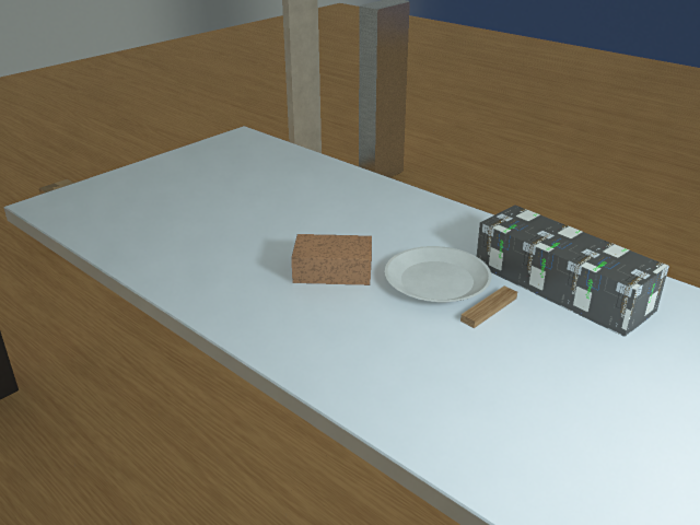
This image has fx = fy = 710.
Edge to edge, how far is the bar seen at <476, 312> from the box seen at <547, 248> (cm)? 2.9 cm.
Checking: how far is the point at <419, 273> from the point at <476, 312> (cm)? 13.1 cm.
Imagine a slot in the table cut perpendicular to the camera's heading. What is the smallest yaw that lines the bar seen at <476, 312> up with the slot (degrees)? 45 deg.
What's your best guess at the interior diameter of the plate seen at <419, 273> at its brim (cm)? 14.7 cm.
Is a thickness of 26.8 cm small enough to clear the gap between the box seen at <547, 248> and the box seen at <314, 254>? No.
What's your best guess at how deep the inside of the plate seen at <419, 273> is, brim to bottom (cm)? 1.3 cm.
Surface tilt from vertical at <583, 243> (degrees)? 90 deg.
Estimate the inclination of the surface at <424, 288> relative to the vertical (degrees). 90 deg.
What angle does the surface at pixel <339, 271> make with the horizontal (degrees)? 90 deg.
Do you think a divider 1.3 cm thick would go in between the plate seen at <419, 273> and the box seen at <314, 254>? Yes.
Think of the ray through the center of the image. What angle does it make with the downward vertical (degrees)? 59 deg.
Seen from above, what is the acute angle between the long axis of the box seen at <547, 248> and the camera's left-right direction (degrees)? 48 deg.
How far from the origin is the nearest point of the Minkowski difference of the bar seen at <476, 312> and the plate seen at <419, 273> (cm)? 1.0 cm.
